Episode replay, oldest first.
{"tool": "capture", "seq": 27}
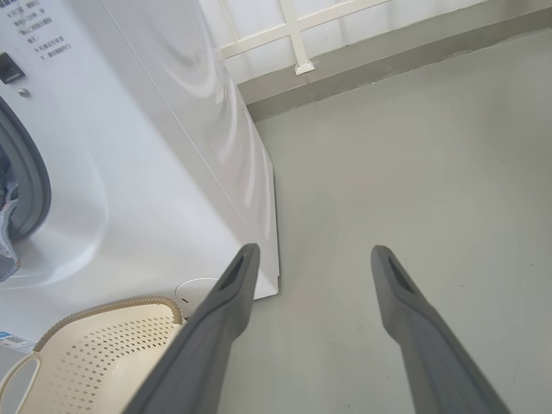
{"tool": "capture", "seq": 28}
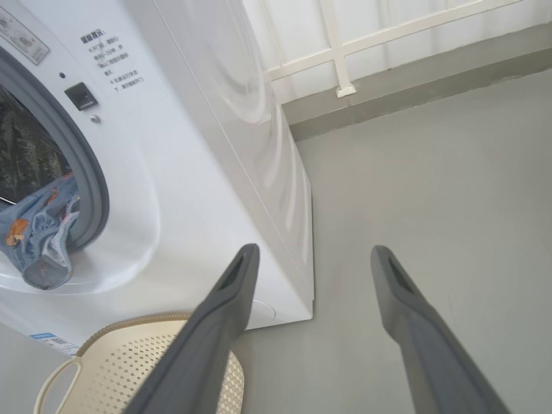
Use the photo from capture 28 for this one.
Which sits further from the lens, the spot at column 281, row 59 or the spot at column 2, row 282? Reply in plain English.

Comparing the spot at column 2, row 282 with the spot at column 281, row 59, the object at greater depth is the spot at column 281, row 59.

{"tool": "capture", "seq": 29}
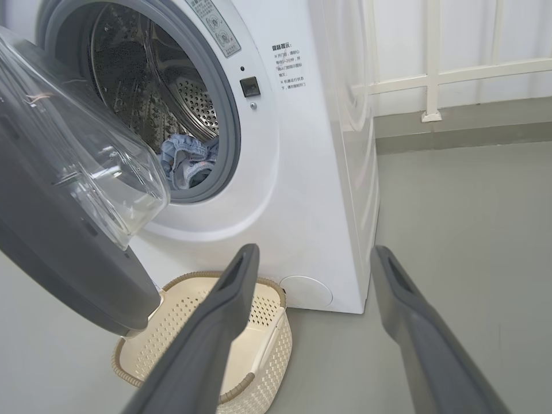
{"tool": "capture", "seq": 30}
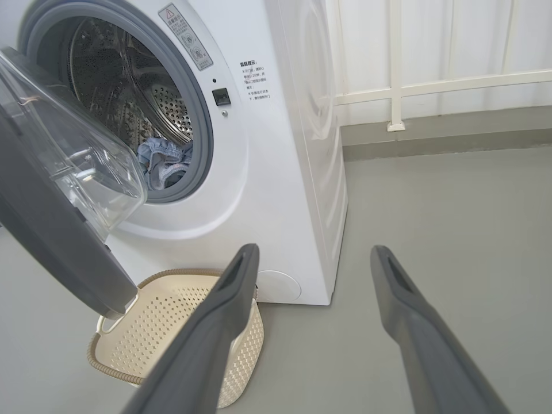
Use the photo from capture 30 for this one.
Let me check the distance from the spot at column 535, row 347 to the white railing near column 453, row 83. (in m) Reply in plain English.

Measured in 3D, the distance from the spot at column 535, row 347 to the white railing near column 453, row 83 is 0.893 m.

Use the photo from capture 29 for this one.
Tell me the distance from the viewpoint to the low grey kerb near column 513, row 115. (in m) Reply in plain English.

The depth at the low grey kerb near column 513, row 115 is 0.847 m.

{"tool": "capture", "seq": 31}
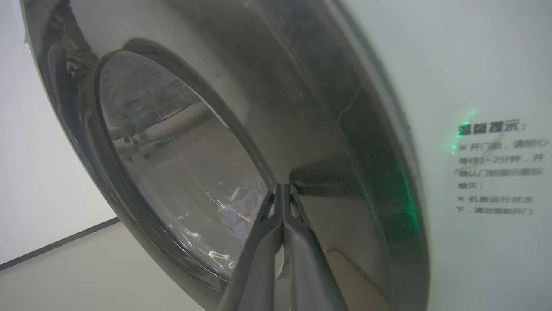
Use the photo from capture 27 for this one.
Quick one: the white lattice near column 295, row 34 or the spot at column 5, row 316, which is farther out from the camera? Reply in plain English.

When the spot at column 5, row 316 and the white lattice near column 295, row 34 are compared by camera distance, the farther is the white lattice near column 295, row 34.

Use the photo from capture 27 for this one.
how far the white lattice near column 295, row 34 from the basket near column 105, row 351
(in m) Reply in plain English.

The direct distance between the white lattice near column 295, row 34 and the basket near column 105, row 351 works out to 0.983 m.

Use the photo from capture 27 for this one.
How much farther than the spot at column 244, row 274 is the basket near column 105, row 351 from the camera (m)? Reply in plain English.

The additional distance from the camera to the basket near column 105, row 351, beyond the spot at column 244, row 274, is 0.439 m.

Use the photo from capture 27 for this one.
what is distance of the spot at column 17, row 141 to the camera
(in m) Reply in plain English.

In camera coordinates, the spot at column 17, row 141 has a depth of 0.303 m.

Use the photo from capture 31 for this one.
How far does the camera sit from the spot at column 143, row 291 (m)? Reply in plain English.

The distance from the camera to the spot at column 143, row 291 is 0.750 m.

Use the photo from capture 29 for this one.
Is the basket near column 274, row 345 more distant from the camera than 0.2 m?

Yep

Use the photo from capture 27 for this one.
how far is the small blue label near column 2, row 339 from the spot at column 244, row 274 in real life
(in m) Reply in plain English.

The distance of the spot at column 244, row 274 from the small blue label near column 2, row 339 is about 0.742 m.

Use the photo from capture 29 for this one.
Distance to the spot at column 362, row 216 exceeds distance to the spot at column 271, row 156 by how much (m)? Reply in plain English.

From the viewpoint, the spot at column 362, row 216 is farther than the spot at column 271, row 156 by approximately 0.110 m.

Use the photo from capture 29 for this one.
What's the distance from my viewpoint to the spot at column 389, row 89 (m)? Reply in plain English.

The range from the camera to the spot at column 389, row 89 is 0.975 m.

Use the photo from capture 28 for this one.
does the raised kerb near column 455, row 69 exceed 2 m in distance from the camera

Nope

